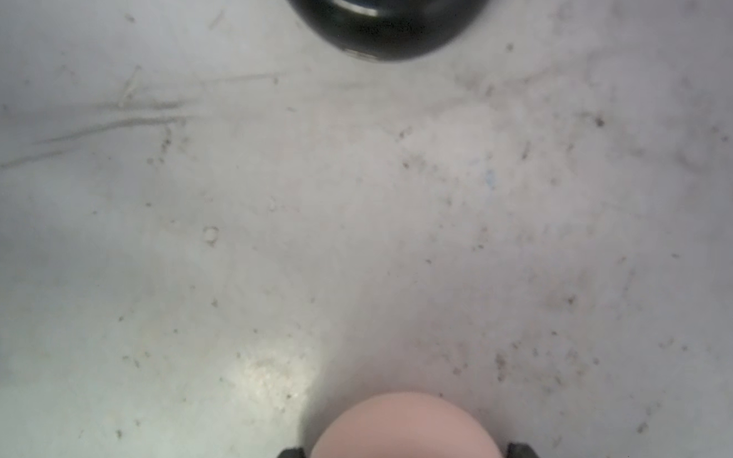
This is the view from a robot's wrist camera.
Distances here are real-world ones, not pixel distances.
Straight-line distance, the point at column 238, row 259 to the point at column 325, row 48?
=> About 5.2 cm.
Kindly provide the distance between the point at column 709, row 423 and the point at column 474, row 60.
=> About 10.3 cm.
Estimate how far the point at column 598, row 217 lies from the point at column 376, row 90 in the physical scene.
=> About 5.9 cm.
